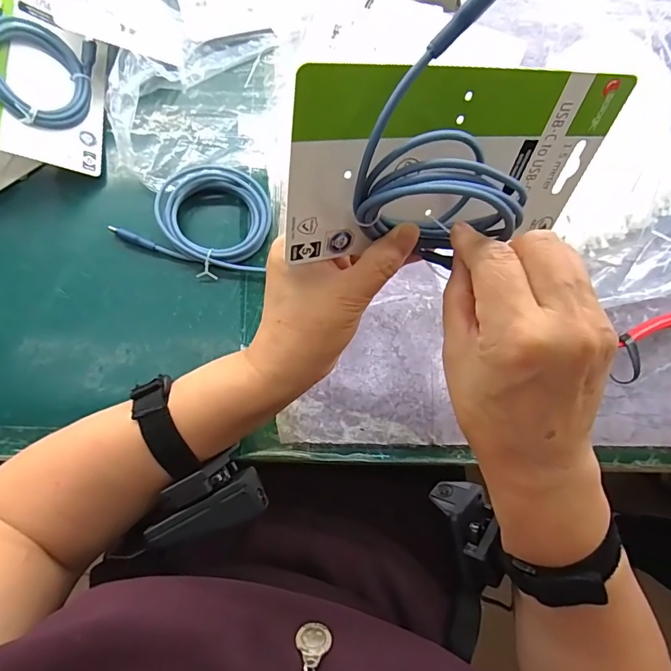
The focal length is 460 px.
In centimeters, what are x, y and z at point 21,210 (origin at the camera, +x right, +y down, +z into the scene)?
(-26.5, -10.5, 38.5)

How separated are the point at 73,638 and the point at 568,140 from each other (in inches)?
12.81

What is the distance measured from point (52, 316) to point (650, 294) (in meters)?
0.483

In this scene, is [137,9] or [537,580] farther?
[137,9]

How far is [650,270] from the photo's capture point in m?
0.373

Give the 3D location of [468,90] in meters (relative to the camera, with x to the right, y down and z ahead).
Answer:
(0.061, -0.112, 0.209)

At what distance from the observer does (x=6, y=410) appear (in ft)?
1.167

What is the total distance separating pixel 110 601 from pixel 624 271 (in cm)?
41.3

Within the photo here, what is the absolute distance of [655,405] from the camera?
1.178ft

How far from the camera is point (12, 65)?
358 millimetres

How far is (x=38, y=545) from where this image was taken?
10.67 inches

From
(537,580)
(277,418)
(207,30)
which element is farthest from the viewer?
(207,30)

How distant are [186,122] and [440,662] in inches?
16.93

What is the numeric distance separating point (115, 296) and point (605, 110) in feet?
1.179

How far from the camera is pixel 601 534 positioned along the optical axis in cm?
23.6

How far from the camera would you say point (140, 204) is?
384 millimetres

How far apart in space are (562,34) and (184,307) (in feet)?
1.384

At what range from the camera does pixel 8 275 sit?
1.224 feet

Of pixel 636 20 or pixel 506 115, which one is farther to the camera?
pixel 636 20

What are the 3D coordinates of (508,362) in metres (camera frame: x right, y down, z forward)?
(0.072, 0.011, 0.191)

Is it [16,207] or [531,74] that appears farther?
[16,207]

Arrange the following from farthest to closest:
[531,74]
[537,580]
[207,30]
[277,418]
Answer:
[207,30] → [277,418] → [537,580] → [531,74]

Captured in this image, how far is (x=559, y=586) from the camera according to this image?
23.5cm
